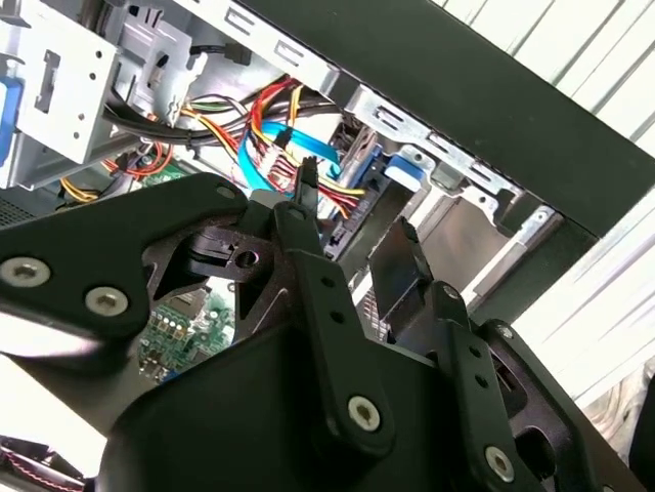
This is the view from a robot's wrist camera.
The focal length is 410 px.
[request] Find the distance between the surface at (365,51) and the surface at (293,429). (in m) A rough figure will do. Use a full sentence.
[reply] The straight-line distance between the surface at (365,51) and the surface at (293,429) is 0.14 m.
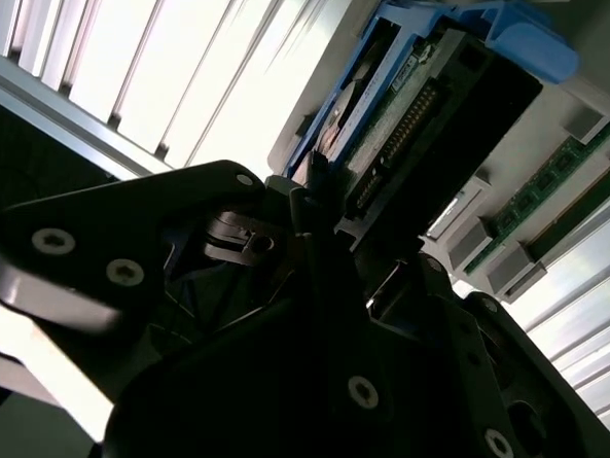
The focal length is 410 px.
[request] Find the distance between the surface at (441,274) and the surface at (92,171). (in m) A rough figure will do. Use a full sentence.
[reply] The straight-line distance between the surface at (441,274) and the surface at (92,171) is 1.38 m.
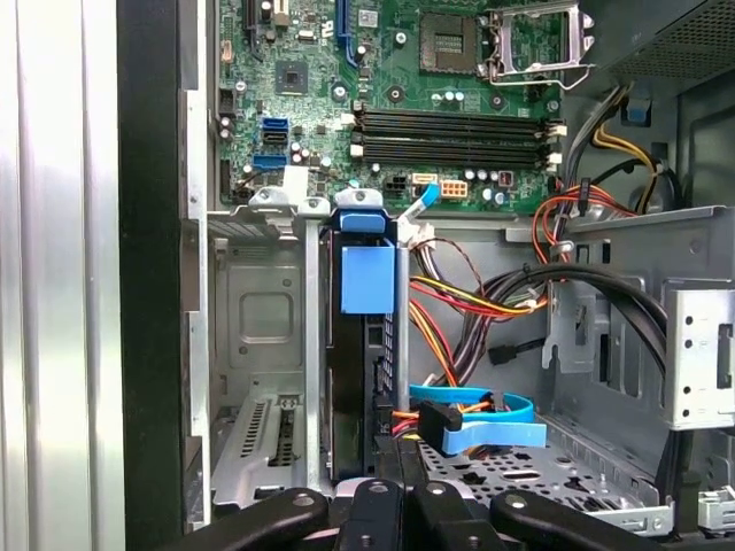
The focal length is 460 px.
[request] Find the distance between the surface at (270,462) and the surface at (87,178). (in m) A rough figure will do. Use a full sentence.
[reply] The straight-line distance between the surface at (270,462) and the surface at (87,178) is 0.24 m.
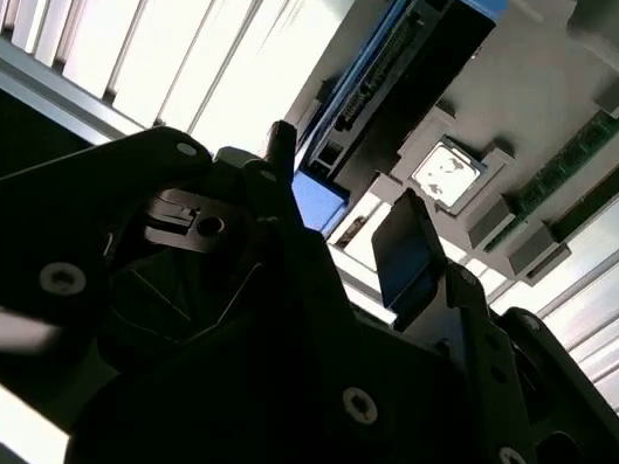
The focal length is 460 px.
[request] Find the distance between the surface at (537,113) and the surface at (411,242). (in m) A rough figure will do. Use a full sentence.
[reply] The straight-line distance between the surface at (537,113) and the surface at (411,242) is 0.19 m.
